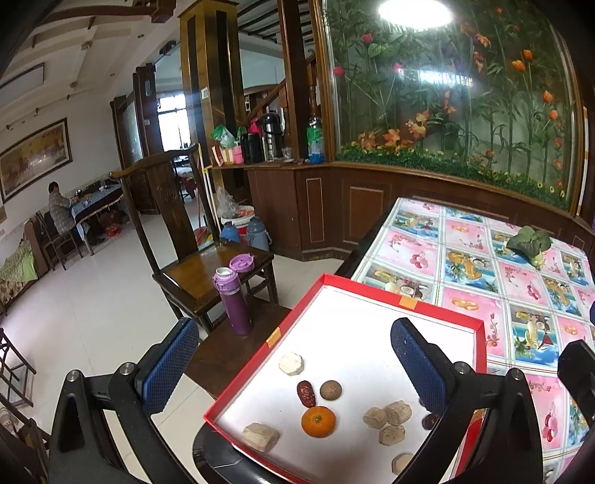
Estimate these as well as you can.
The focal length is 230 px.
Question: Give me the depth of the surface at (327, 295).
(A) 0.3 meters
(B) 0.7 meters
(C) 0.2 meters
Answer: (A)

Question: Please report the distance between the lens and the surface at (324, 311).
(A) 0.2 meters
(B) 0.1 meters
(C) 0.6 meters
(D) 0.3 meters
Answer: (D)

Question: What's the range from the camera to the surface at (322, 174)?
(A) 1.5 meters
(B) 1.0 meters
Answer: (A)

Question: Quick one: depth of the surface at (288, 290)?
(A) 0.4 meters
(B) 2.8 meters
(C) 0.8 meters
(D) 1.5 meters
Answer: (D)

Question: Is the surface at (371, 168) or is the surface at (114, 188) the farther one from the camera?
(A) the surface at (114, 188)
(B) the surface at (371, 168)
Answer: (A)

